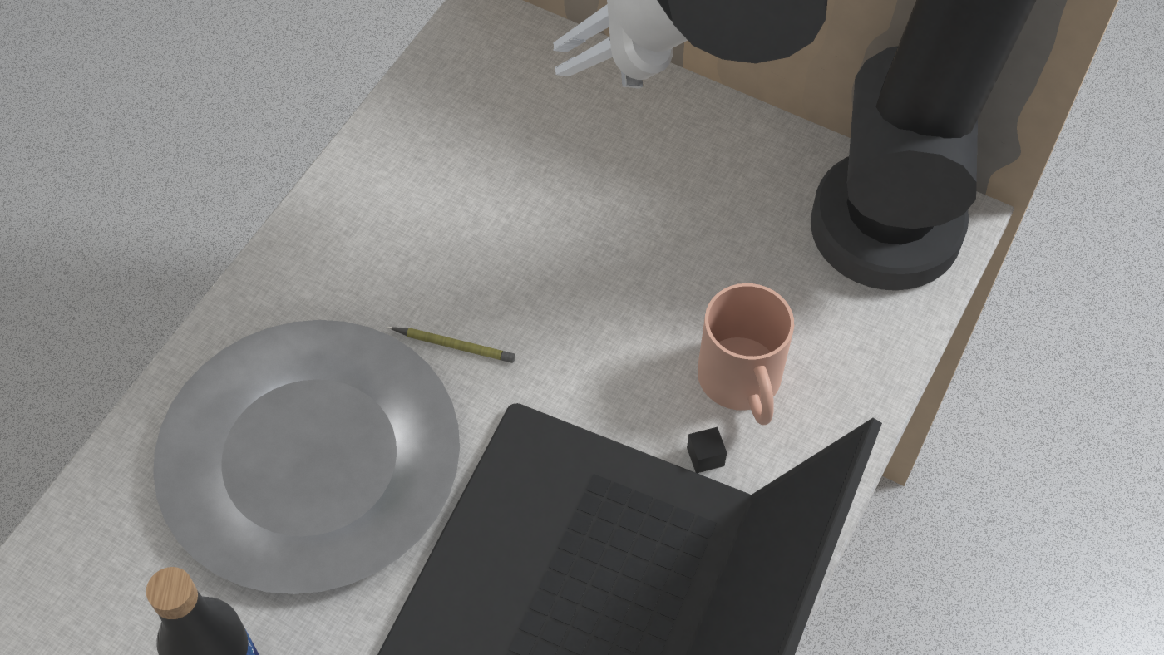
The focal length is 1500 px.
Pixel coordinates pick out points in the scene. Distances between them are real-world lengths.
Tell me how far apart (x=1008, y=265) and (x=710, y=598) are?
3.582 feet

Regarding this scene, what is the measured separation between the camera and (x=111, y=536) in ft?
4.102

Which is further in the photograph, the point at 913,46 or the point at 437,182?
the point at 437,182

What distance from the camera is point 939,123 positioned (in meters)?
1.215

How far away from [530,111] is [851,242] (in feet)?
1.139

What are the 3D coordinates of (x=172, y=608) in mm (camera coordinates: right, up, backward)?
(-266, -182, -976)

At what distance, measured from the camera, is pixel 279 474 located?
4.187 ft

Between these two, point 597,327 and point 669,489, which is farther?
point 597,327

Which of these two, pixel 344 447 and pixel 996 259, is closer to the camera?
pixel 344 447

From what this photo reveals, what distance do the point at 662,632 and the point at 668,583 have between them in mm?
43

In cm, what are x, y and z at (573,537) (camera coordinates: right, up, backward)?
(-0.7, -17.3, -123.8)

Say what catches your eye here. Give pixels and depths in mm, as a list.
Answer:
- pen [456, 344]: 1338 mm
- mug [750, 334]: 1341 mm

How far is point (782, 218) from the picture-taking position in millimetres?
1421

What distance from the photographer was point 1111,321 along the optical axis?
2.080 m

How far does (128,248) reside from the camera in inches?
84.08

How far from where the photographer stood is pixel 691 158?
1457 mm

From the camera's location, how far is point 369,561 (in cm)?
122.5

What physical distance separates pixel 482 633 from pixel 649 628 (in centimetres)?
13.3
